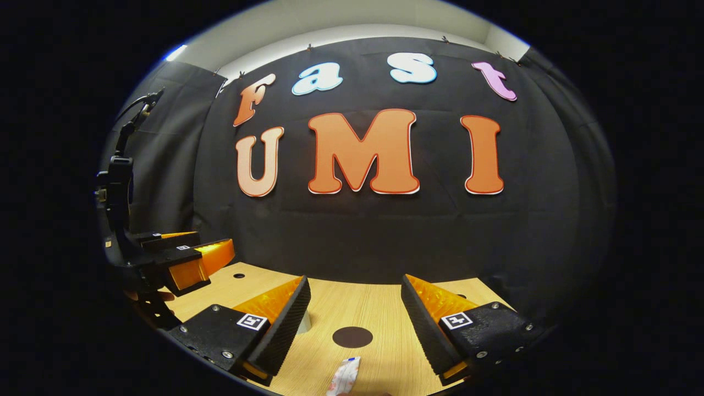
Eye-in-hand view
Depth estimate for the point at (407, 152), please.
18.6 inches

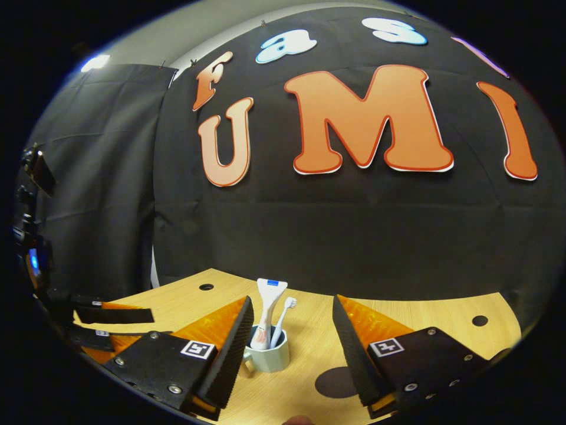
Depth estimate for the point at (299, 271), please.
19.2 inches

